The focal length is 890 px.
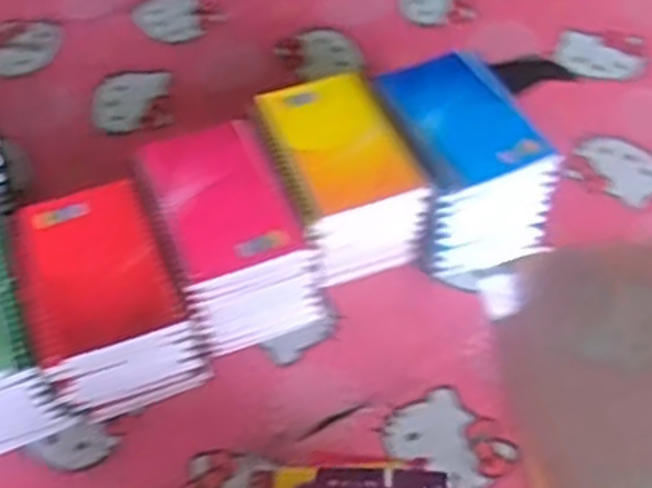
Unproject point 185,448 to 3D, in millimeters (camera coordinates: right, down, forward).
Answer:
(-97, 141, 614)

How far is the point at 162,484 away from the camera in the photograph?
1.972ft

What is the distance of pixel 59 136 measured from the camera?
79.5 centimetres

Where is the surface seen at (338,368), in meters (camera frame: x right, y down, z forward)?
(0.009, 0.091, 0.649)

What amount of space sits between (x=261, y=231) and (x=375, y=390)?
0.466 feet

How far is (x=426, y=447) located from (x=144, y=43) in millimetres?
489

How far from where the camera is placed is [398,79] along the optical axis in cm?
69.0

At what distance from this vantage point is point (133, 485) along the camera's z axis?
1.969ft

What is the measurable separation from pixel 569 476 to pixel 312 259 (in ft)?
0.754

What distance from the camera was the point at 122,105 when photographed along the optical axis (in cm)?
81.2

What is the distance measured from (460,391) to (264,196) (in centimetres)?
19.7

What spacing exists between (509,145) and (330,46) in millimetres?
284

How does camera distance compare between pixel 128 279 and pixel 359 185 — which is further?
pixel 359 185

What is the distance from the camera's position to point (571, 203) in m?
0.748

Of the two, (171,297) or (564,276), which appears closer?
(171,297)

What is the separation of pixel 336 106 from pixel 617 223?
0.847 feet

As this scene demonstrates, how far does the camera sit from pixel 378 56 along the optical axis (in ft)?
2.832

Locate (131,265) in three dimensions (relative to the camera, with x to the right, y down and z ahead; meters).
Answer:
(-0.126, 0.014, 0.576)

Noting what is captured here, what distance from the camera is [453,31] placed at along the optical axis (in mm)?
884

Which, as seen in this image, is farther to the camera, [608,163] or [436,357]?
[608,163]

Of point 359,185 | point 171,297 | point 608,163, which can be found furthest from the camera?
point 608,163

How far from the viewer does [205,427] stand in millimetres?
621

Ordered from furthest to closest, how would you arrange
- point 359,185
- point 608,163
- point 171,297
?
point 608,163, point 359,185, point 171,297
